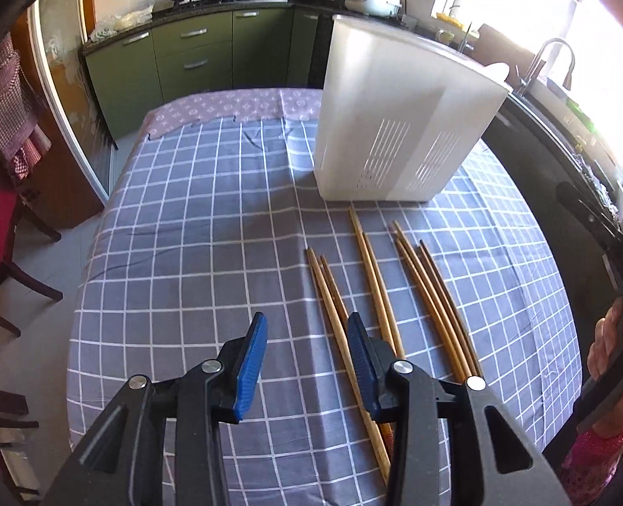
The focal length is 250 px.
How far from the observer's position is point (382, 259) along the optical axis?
0.686 feet

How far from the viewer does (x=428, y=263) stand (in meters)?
0.211

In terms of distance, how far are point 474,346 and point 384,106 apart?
0.688 feet

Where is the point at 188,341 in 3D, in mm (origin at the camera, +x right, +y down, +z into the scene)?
(-87, 63, 154)

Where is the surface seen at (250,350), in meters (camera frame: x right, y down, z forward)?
(-0.023, 0.036, 0.087)

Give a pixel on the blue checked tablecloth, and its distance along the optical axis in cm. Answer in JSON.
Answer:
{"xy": [211, 220], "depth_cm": 20.5}

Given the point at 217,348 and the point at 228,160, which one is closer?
the point at 217,348

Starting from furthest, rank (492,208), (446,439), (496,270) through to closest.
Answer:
(492,208)
(496,270)
(446,439)

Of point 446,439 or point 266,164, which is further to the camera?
point 266,164

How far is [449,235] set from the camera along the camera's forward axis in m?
0.236

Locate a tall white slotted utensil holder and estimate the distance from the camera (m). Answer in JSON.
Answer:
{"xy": [390, 126], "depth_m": 0.157}

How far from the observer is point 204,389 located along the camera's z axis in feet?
0.207

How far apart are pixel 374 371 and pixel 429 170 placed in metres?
0.193

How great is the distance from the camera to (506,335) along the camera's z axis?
0.189m

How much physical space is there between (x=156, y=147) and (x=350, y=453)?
36.6cm

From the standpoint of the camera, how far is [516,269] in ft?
0.763

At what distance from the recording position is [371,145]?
6.83 inches

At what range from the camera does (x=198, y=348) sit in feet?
0.504

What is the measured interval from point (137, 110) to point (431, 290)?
1748 mm
